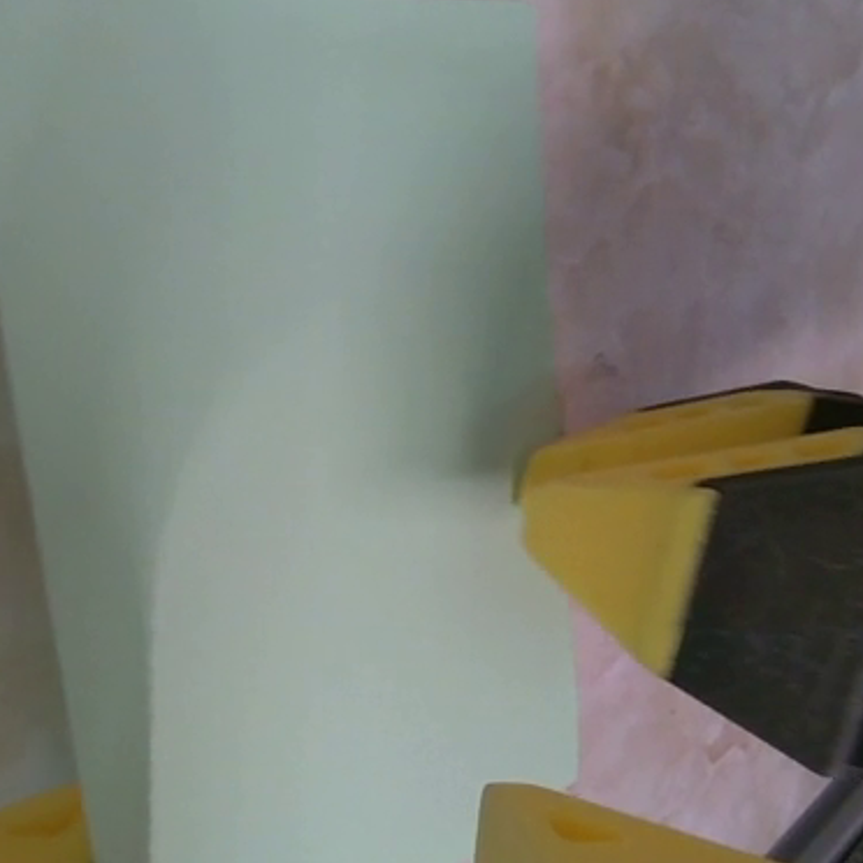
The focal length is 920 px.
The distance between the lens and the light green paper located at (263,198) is 15.6 cm.
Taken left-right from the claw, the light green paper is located 0.9 cm left.
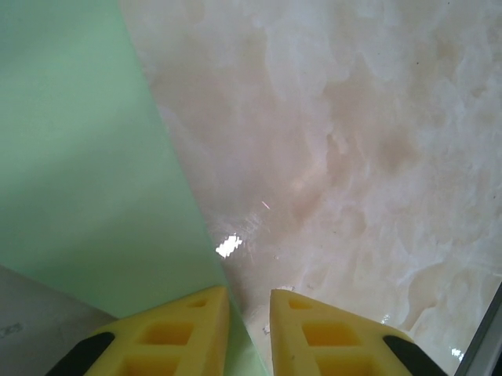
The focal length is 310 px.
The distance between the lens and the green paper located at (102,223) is 7.5 cm.
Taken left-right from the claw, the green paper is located 3.6 cm left.
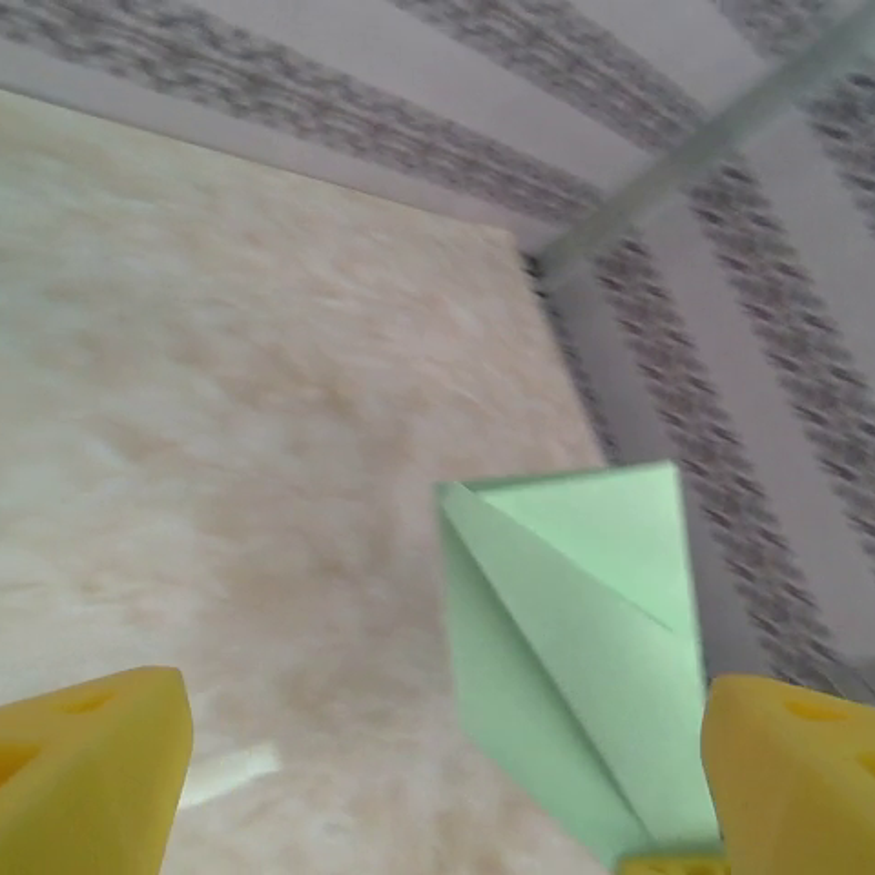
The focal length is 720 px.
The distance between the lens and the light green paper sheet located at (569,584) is 23.1 cm.
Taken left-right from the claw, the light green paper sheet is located 3.9 cm right.
